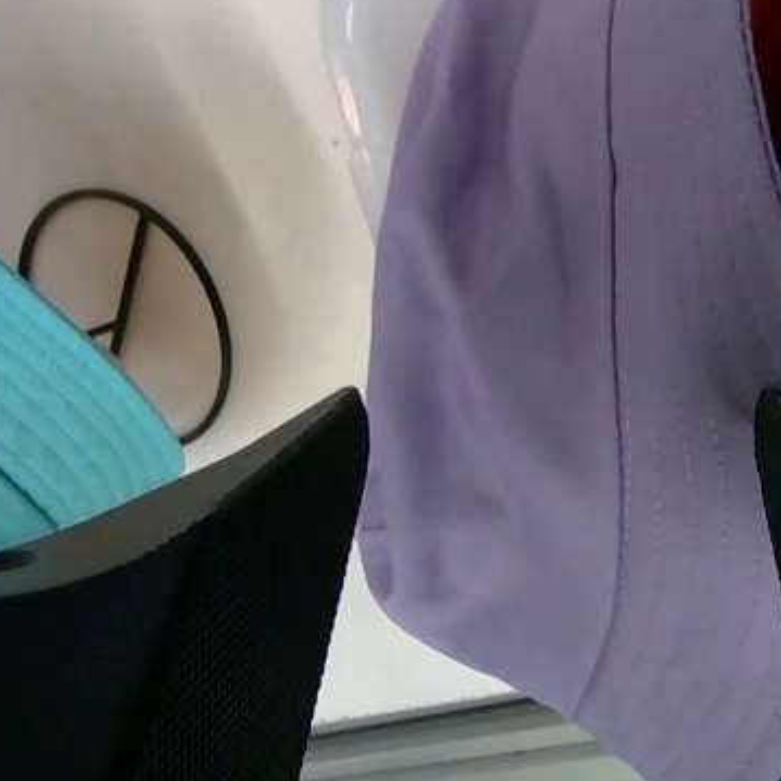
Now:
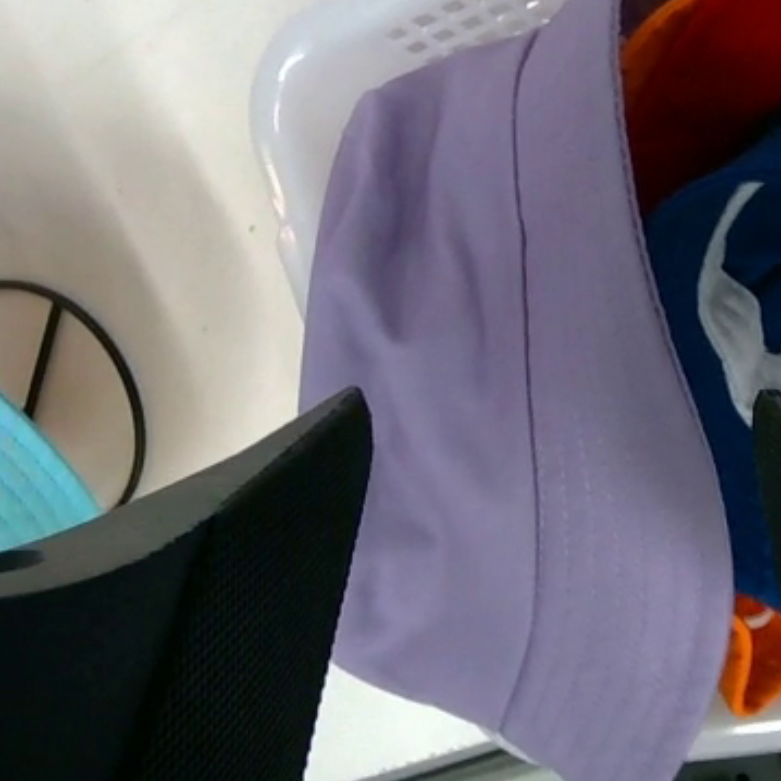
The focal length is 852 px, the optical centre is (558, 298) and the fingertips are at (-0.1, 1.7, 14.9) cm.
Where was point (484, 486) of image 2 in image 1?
[561, 461]
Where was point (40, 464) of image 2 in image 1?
[112, 392]
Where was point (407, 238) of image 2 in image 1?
[485, 170]
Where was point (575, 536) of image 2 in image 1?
[669, 527]
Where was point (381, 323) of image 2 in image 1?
[451, 269]
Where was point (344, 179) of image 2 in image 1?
[422, 96]
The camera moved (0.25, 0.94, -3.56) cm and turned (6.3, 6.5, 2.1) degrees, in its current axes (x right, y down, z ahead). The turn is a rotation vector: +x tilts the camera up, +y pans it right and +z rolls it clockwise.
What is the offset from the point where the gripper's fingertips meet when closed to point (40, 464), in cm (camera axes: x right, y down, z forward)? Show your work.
In image 1: (112, 392)
Lens distortion: small
Corrected for the turn = (112, 392) rotated by (-6.3, -6.5, -2.1) degrees = (-25, 519)
Disparity in x = -25 - 40 = -65 px
Pixels from centre = -25 - 558 = -583 px
Depth = (focal length * move right - pixels from centre * move ahead) / disparity = (852 * 0.25 - (-583) * (-3.56)) / (-65) = (213 - 2075.48) / (-65) = -1862.48 / (-65) = 28.7 cm
Right of the camera = (x - centre x) * depth / focal length = (40 - 558) * 28.7 / 852 = -17.4 cm
Down from the camera = (y - centre y) * depth / focal length = (464 - 298) * 28.7 / 852 = 5.6 cm
From the fingertips = (right, down, depth) - fingertips = (-17.4, 5.6, 28.7) - (-0.1, 1.7, 14.9) = (-17.3, 3.9, 13.8) cm
Would closing now pinch that exact spot? no
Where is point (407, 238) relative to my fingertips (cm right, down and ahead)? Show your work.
In image 1: (485, 170)
Lens distortion: small
Corrected for the turn = (485, 170) rotated by (-6.3, -6.5, -2.1) degrees = (384, 268)
Disparity in y = 268 - 238 = 30 px
Pixels from centre = 268 - 298 = -30 px
Depth = (focal length * move down - pixels from centre * move ahead) / disparity = (852 * 0.94 - (-30) * (-3.56)) / 30 = (800.88 - 106.8) / 30 = 694.08 / 30 = 23.1 cm
Right of the camera = (x - centre x) * depth / focal length = (407 - 558) * 23.1 / 852 = -4.1 cm
Down from the camera = (y - centre y) * depth / focal length = (238 - 298) * 23.1 / 852 = -1.6 cm
From the fingertips = (right, down, depth) - fingertips = (-4.1, -1.6, 23.1) - (-0.1, 1.7, 14.9) = (-4.0, -3.3, 8.2) cm
Would closing now pinch that exact spot? no
